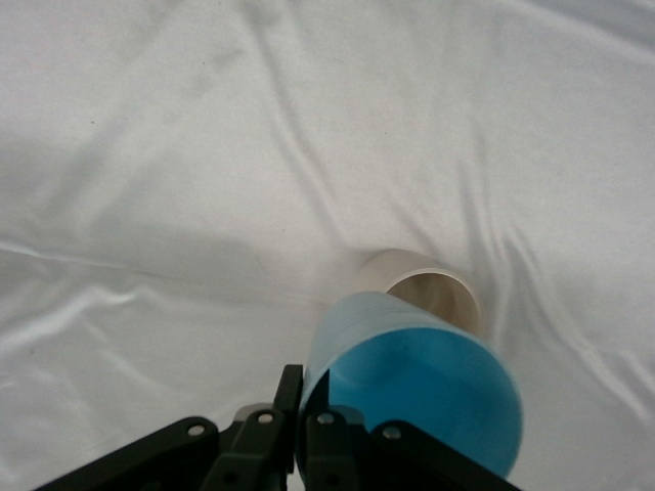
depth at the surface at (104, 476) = 9.1 centimetres.
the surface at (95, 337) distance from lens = 35.9 centimetres.
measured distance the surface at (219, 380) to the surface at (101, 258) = 15.5 centimetres.
